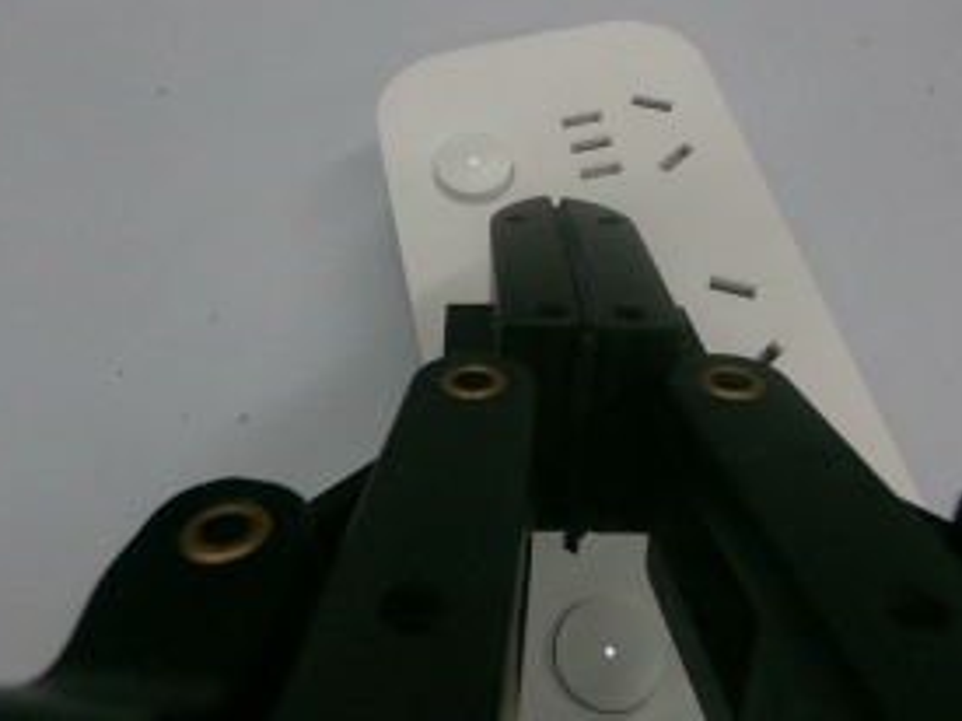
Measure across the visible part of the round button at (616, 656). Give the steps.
Actual size ≈ 1.4 cm
Endpoints: (554, 656), (659, 656)
Apparent size = 659 − 554 = 105 px
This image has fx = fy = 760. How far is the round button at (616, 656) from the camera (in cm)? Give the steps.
Distance from the camera = focal length × actual size / apparent size = 760 × 1.4 / 105 = 10.1 cm
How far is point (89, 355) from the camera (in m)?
0.161
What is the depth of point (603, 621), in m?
0.102
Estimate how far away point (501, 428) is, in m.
0.070
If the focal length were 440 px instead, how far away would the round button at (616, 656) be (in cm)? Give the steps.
Distance from the camera = focal length × actual size / apparent size = 440 × 1.4 / 105 = 5.9 cm
